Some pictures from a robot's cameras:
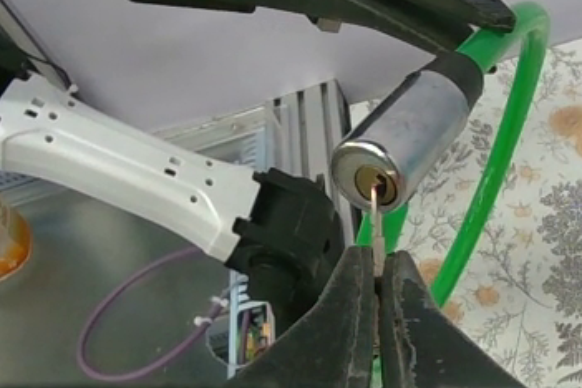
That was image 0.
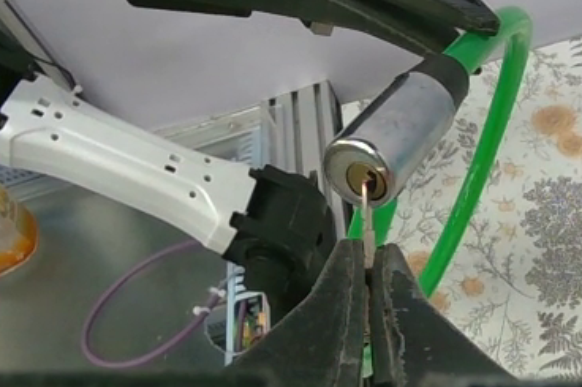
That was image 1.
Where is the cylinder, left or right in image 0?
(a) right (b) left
a
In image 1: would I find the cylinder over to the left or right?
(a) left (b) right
b
